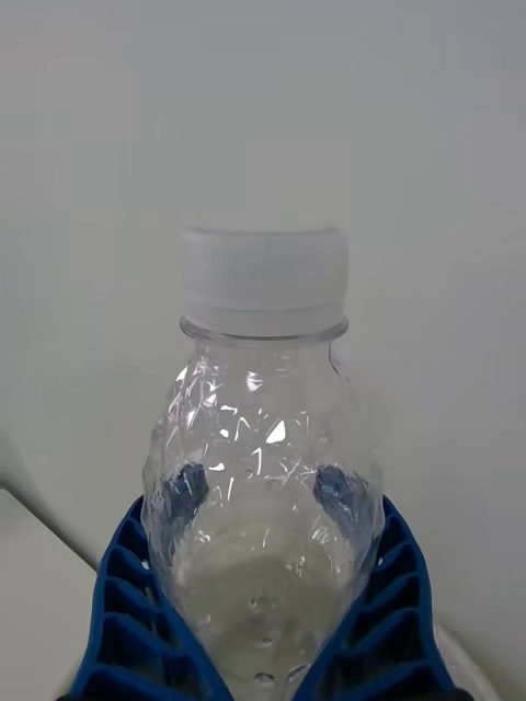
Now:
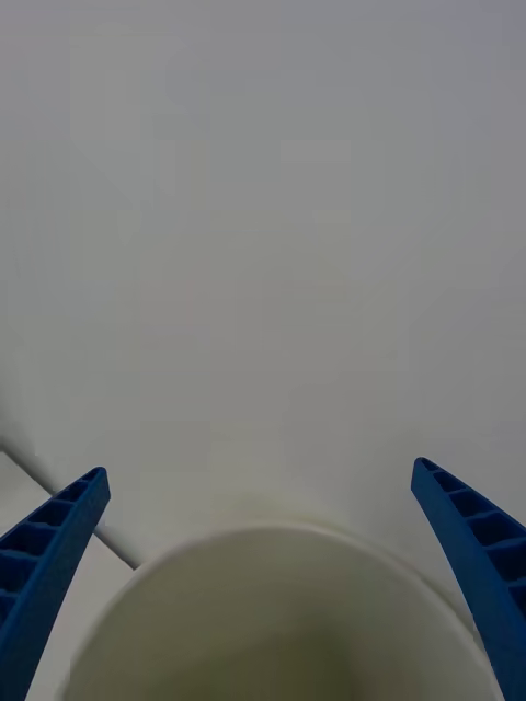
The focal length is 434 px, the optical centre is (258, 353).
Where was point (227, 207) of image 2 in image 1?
[197, 224]
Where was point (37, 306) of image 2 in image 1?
[27, 335]
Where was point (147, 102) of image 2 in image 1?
[113, 124]
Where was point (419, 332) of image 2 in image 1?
[397, 341]
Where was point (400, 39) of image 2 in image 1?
[350, 39]
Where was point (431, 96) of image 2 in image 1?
[386, 94]
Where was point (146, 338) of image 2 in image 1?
[130, 363]
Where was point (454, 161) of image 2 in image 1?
[416, 159]
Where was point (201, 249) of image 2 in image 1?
[175, 268]
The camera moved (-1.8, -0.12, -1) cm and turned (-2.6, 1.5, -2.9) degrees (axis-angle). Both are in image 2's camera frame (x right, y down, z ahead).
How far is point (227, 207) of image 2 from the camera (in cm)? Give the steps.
Match in image 1: (197, 224)
Lens distortion: small
With the camera's turn undone = (197, 224) rotated by (2.6, -1.5, 2.9) degrees = (192, 198)
Parallax in x = 192 - 227 = -35 px
Pixels from centre = 192 - 258 = -66 px
Depth = (focal length × move right - pixels from centre × move ahead) / parallax = (434 × (-1.8) - (-66) × (-1)) / (-35) = (-781.2 - 66) / (-35) = -847.2 / (-35) = 24.2 cm
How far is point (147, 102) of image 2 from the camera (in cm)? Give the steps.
Match in image 1: (113, 124)
Lens distortion: small
With the camera's turn undone = (113, 124) rotated by (2.6, -1.5, 2.9) degrees = (109, 88)
Parallax in x = 109 - 147 = -38 px
Pixels from centre = 109 - 258 = -149 px
Depth = (focal length × move right - pixels from centre × move ahead) / parallax = (434 × (-1.8) - (-149) × (-1)) / (-38) = (-781.2 - 149) / (-38) = -930.2 / (-38) = 24.5 cm
